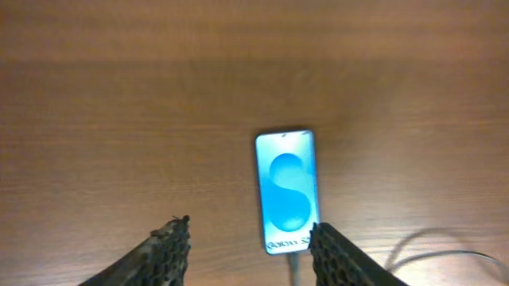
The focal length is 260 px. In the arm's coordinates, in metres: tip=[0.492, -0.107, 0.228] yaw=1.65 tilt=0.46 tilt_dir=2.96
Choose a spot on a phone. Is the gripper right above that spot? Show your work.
Phone: at (285, 148)
Going straight down, the gripper lands at: (230, 166)
Gap right in the picture ≈ 0.068 m
Gap up in the picture ≈ 0.026 m
Picture right, in the arm's axes = (cos(yaw), sin(yaw)) = (cos(1.65), sin(1.65)) = (-0.079, 0.997)
Picture up, in the arm's axes = (-sin(yaw), cos(yaw)) = (-0.997, -0.079)
Move = gap right * picture right + gap up * picture up = 0.068 * (-0.079, 0.997) + 0.026 * (-0.997, -0.079) = (-0.031, 0.066) m
Target = tip + move = (0.492, -0.107) + (-0.031, 0.066) = (0.461, -0.041) m
Length of the move = sqrt((-0.031)^2 + 0.066^2) = 0.073 m
Lined up (within 0.02 m)? 0.073 >= 0.02, so no
